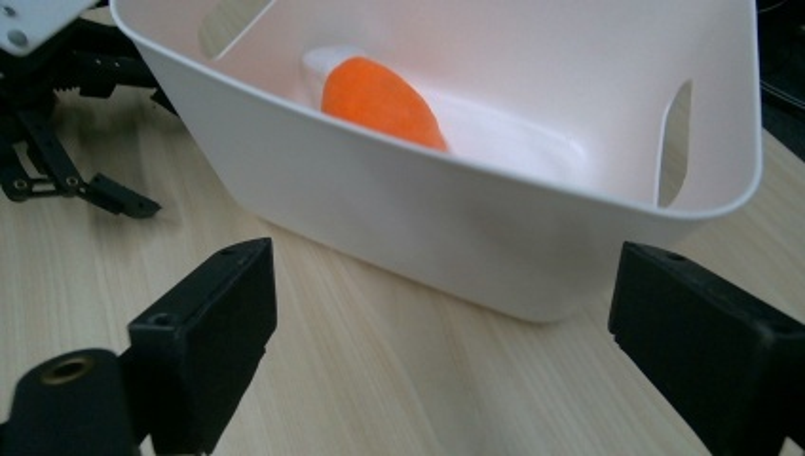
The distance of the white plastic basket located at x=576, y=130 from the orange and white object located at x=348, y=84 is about 17.9 cm.
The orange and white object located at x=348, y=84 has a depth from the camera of 28.2 cm.
